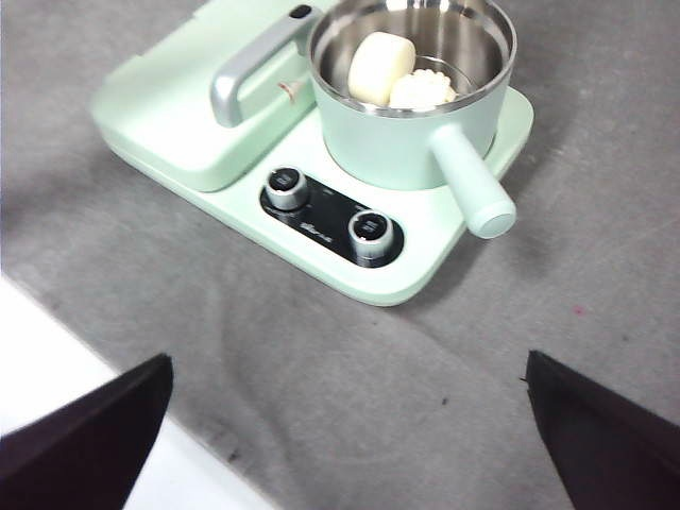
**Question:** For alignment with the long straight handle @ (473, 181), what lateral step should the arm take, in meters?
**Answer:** 0.082 right

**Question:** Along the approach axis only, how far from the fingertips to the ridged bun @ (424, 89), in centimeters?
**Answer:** 29.4

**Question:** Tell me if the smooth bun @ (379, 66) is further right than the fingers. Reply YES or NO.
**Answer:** YES

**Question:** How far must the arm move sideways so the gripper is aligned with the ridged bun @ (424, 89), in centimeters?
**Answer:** 5.9 right

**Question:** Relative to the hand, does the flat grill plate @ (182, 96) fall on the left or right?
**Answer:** left

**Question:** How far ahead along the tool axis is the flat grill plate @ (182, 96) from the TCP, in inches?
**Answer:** 13.8

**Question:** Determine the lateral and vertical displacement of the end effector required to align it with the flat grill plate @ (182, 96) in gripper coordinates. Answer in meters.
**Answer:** 0.150 left, 0.048 up

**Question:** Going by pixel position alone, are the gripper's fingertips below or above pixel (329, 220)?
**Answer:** below

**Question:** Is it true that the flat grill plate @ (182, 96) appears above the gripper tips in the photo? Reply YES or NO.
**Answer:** YES

